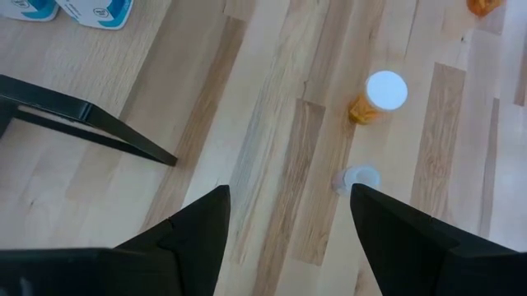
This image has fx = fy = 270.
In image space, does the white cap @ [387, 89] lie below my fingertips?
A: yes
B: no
B
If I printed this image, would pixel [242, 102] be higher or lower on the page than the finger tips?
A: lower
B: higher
B
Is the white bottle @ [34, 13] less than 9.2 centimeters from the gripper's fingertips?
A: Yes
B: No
B
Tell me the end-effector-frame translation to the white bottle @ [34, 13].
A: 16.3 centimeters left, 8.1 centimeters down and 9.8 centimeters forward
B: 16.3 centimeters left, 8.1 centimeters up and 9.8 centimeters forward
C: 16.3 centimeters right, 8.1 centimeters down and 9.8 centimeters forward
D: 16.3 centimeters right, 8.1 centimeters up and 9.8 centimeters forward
B
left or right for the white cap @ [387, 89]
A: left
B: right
B
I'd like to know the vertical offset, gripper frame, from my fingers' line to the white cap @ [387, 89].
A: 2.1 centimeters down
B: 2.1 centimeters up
B
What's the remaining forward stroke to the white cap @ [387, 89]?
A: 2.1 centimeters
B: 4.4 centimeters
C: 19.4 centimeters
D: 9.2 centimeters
C
